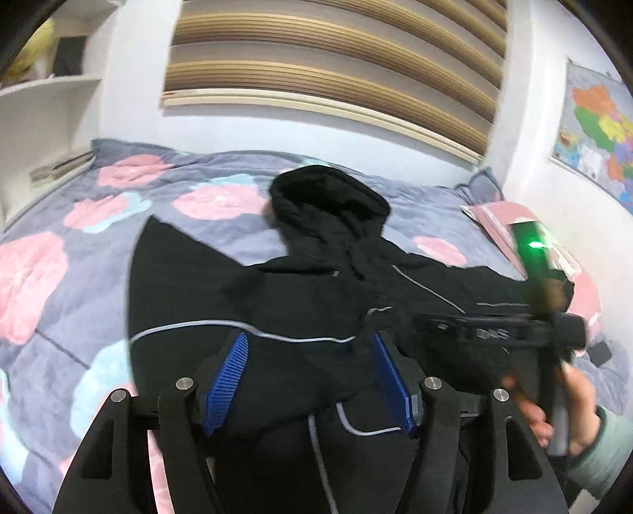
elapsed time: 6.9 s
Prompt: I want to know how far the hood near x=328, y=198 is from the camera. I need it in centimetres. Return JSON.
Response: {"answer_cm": 55.0}

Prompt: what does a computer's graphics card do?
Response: it handles the work of rendering images and video for the display.

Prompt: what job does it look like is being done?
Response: handling or folding a jacket

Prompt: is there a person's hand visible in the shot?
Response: yes, on the right side

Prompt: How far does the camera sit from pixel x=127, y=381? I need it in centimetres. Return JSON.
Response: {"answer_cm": 18.0}

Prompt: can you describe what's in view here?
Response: a black hooded jacket with pale piping is spread out on a bed with a grey-blue floral cover. two black gripper jaws with blue pads reach in from the bottom, and a hand on the right holds another black device with a green light. behind the bed there's a striped blind, some white shelves and a colourful poster on the wall.

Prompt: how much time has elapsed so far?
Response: 6.9 seconds have elapsed.

